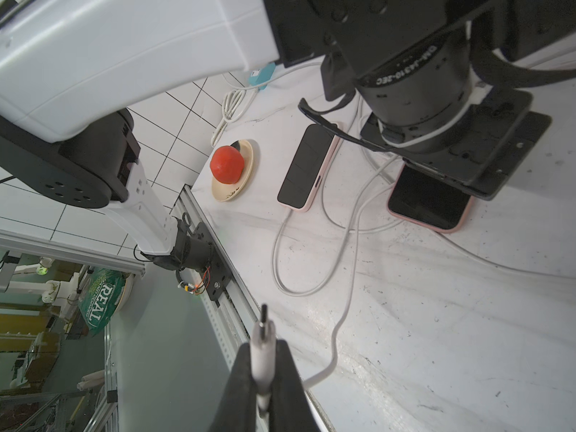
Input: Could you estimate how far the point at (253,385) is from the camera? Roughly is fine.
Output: 7 cm from the camera.
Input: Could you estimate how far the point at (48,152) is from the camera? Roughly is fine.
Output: 17 cm from the camera.
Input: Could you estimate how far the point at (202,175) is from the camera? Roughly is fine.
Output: 70 cm from the camera.
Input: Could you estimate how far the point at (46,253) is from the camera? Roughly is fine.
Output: 56 cm from the camera.
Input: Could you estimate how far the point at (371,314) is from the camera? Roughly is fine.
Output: 30 cm from the camera.
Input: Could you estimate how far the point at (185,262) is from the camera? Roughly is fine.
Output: 48 cm from the camera.
